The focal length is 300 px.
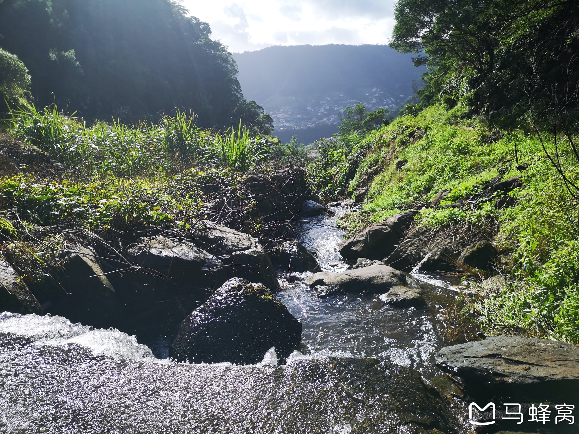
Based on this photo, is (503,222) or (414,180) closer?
(503,222)

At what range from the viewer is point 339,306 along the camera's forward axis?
4.61 meters

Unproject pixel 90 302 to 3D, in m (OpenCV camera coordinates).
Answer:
(-2.51, 1.08, 3.74)

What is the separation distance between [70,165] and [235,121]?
119 ft

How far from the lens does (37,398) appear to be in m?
2.29

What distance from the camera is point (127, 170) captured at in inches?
277

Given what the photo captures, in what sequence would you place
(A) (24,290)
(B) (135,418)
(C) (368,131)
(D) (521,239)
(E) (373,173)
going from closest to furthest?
(B) (135,418) < (A) (24,290) < (D) (521,239) < (E) (373,173) < (C) (368,131)

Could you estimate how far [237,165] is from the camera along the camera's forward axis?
26.2 ft

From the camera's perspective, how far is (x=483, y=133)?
9094 mm

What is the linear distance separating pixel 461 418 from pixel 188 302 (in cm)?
340

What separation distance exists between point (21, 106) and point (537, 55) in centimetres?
1902

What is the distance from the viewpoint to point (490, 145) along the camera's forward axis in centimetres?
831

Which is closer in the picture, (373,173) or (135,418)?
(135,418)

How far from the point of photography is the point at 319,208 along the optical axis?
10844mm

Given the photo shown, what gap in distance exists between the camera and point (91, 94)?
3155 cm

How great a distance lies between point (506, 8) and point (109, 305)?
13986 millimetres

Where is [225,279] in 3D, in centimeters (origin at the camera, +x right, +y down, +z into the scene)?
(-99, 96, 460)

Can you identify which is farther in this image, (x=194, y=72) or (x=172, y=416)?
(x=194, y=72)

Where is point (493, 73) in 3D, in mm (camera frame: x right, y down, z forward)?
(7352, -5161, 10680)

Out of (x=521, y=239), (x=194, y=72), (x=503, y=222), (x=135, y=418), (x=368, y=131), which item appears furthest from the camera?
(x=194, y=72)

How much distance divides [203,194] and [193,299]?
8.31ft

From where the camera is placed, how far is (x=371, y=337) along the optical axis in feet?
12.3

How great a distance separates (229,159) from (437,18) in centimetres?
1146
